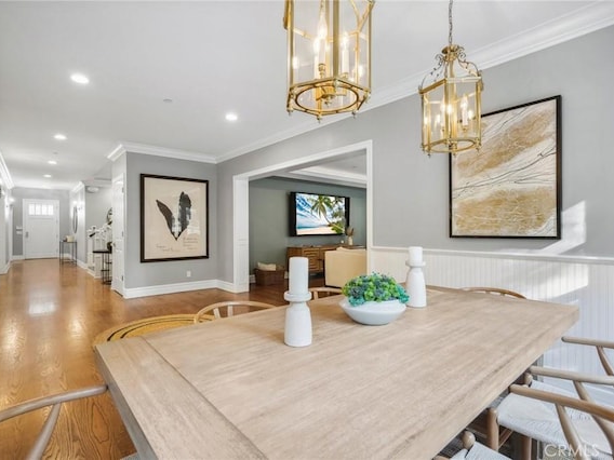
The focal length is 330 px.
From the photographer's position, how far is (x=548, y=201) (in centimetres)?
245

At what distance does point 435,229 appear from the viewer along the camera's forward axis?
123 inches

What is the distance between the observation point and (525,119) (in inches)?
101

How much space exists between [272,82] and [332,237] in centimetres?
619

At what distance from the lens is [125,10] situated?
85.7 inches

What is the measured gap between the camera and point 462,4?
7.18ft

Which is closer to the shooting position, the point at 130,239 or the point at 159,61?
the point at 159,61

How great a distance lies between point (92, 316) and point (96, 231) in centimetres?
474

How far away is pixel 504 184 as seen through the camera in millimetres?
2665

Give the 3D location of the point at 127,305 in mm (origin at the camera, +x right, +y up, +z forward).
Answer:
(-2747, -1145, 4917)

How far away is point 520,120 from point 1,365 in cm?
472

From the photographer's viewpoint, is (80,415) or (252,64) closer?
(80,415)

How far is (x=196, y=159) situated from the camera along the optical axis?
20.2ft

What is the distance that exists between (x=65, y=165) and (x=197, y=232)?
373cm

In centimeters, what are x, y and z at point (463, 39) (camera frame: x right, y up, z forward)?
(123, 150, 259)

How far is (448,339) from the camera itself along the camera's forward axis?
1.22 m

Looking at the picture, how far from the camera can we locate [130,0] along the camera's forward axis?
209cm

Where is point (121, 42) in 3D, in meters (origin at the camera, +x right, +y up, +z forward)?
(-1.46, 1.47, 2.53)

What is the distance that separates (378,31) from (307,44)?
111 cm

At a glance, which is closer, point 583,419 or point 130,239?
point 583,419

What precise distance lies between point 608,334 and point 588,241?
63 centimetres

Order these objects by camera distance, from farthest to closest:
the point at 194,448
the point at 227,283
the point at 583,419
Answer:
the point at 227,283, the point at 583,419, the point at 194,448

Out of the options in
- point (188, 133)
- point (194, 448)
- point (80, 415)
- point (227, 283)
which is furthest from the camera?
point (227, 283)
